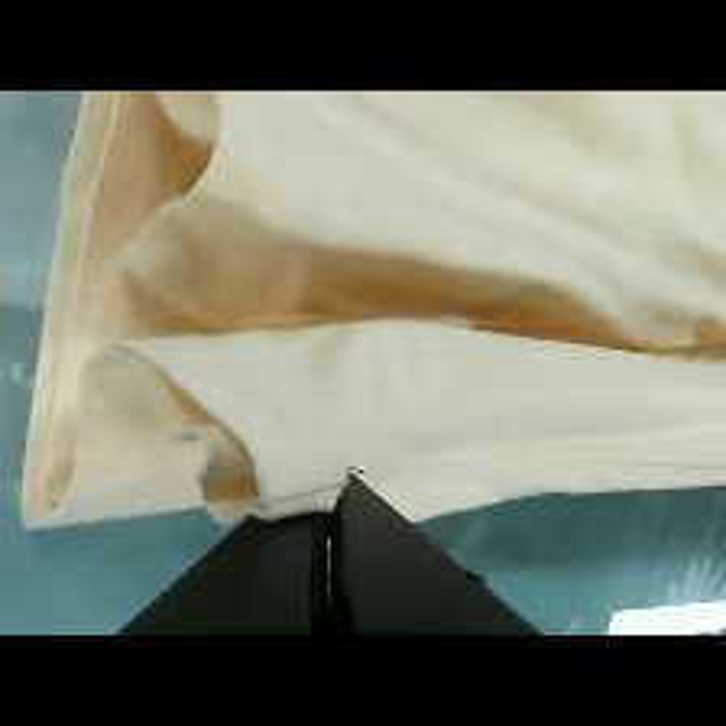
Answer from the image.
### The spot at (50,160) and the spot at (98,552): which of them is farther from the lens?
the spot at (98,552)

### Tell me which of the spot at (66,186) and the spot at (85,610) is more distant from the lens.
the spot at (85,610)

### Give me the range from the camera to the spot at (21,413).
0.221 metres

